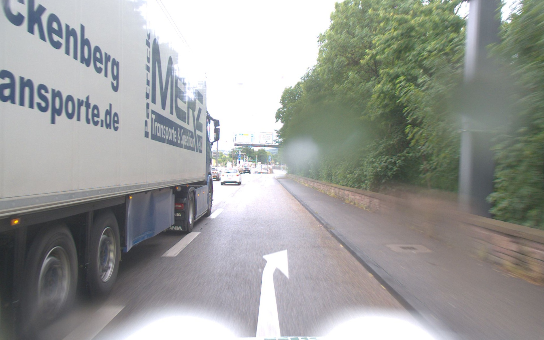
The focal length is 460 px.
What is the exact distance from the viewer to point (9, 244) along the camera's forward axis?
307 centimetres

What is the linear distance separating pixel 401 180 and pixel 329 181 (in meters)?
11.1

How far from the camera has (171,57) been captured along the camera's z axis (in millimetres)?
7835

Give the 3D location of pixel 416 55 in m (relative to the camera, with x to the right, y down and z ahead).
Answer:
(4.40, -3.35, 14.39)

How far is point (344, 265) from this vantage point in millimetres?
7232

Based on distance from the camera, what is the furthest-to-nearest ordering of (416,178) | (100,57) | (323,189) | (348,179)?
(323,189), (348,179), (416,178), (100,57)

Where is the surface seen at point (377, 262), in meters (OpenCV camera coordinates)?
(1.59, 1.43, 7.20)

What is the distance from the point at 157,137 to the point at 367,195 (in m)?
11.1

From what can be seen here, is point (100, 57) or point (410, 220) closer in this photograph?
point (100, 57)

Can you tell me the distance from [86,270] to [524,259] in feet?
18.8

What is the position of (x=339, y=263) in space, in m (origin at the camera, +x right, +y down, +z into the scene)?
(1.01, 1.48, 7.43)

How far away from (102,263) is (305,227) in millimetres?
7569

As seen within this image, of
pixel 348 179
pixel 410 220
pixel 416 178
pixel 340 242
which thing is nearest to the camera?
pixel 340 242

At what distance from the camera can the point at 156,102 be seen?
6.82 metres

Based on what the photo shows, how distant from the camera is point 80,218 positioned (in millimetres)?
4318

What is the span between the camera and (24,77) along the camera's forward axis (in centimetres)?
306

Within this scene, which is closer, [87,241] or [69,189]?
[69,189]

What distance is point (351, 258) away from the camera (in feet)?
25.6

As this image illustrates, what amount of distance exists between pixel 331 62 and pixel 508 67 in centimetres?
1264

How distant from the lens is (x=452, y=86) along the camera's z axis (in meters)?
13.2

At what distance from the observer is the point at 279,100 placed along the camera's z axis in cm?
6336

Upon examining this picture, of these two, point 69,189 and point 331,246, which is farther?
point 331,246

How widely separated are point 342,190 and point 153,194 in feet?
51.7
